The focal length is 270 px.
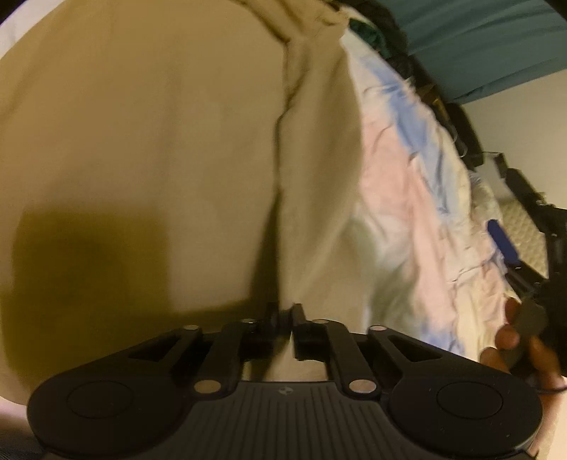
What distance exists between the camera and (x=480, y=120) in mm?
1408

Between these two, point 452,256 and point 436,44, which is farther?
point 436,44

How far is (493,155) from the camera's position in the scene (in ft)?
4.377

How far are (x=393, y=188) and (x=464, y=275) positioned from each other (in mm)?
377

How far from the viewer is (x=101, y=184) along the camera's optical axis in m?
0.109

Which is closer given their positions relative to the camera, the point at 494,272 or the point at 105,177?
the point at 105,177

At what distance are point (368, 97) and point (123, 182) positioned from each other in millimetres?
412

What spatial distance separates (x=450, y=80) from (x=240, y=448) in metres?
2.175

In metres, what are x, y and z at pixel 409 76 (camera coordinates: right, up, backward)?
(0.661, 0.912, -1.083)

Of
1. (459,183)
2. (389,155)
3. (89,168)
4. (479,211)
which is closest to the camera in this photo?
(89,168)

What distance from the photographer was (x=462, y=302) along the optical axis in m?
0.503

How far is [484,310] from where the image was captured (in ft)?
2.079

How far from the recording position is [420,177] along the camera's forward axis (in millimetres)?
457

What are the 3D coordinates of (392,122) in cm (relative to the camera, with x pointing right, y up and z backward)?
(19.9, 22.9, -42.5)

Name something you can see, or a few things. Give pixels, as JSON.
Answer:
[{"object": "tan garment", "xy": [160, 142]}]

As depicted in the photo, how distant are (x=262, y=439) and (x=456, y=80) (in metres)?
2.194

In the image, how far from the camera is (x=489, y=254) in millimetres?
736

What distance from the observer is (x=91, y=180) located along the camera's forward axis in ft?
0.343
